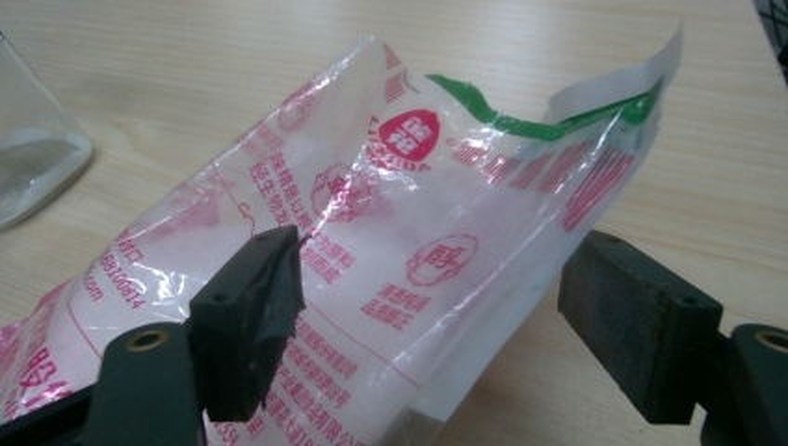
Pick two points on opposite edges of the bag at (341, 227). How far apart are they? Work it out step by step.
Actual span ≈ 8.5 cm
Edges: (257, 122), (471, 387)
Span in pixels = √((471 − 257)² + (387 − 122)²) = 341 px
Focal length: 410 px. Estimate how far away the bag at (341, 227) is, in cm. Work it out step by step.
Depth = focal length × actual span ÷ span in pixels = 410 × 8.5 ÷ 341 = 10.2 cm
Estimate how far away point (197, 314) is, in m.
0.063
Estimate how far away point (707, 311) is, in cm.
6.3
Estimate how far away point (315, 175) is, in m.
0.119
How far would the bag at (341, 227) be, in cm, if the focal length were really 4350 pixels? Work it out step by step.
Depth = focal length × actual span ÷ span in pixels = 4350 × 8.5 ÷ 341 = 108.4 cm
